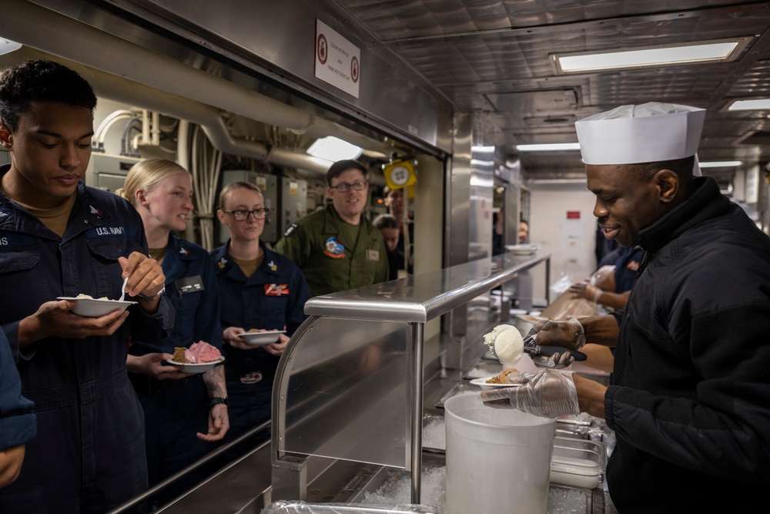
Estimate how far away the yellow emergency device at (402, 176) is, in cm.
379.3
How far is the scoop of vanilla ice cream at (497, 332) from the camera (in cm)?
158.4
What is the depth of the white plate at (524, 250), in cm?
425.0
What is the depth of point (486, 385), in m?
1.361
